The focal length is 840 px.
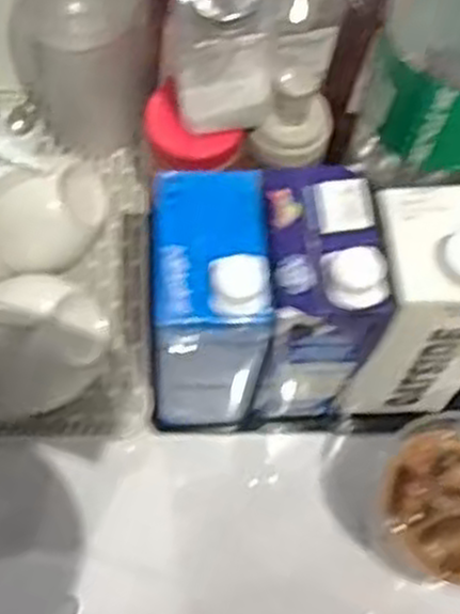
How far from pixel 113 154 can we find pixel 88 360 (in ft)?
0.679

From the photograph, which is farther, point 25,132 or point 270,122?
point 25,132

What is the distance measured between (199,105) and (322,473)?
27.0cm

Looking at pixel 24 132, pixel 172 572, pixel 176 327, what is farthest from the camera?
pixel 24 132

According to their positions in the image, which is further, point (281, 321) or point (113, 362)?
point (113, 362)

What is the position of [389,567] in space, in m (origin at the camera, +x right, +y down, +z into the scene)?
(0.103, 0.168, 0.601)

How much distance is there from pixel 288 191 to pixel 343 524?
0.250 metres

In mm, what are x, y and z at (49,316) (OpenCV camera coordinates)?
(-117, 6, 545)

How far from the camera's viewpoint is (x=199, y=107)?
0.550 metres

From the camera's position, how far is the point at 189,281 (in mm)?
456

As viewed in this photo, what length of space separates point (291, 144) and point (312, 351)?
171mm

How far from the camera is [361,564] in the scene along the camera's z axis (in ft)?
1.972

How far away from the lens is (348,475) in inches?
24.36

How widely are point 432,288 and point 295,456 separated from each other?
21.3 cm

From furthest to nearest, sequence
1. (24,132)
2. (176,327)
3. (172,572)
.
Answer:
1. (24,132)
2. (172,572)
3. (176,327)

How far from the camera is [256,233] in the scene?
0.471 metres

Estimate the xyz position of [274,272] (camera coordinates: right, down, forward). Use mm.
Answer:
(24, -19, 460)

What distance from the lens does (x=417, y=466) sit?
527mm

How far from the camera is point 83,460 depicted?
611 mm

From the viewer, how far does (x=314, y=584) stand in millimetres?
594

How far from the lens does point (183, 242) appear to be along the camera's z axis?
45.9 centimetres

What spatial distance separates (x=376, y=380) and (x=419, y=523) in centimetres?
9.0
